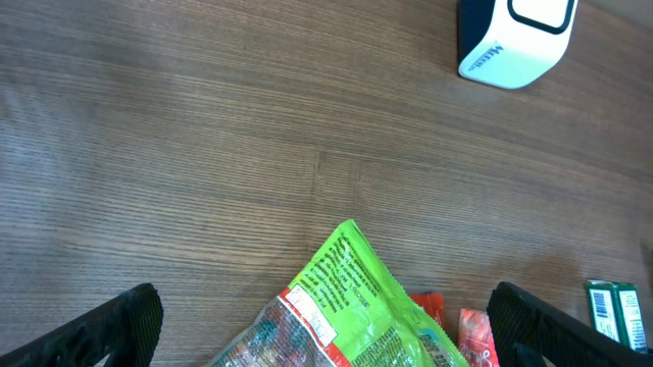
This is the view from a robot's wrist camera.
Q: In the left-right direction, how far is the red packet at <434, 305> from the fingers? Use inches. Just the number. Use signs: + is right.
A: 3.4
Q: The green packet at <343, 320>: left or right of the hand?
A: right
Q: Using the camera on the wrist, should the hand be nudged up or down to point right at the red packet at <434, 305>?
A: down
Q: How far vertically does the green packet at <343, 320> sit from the gripper's forward line, in the gripper's own frame? Use inches. Just the number. Use signs: + is down.
A: 4.4
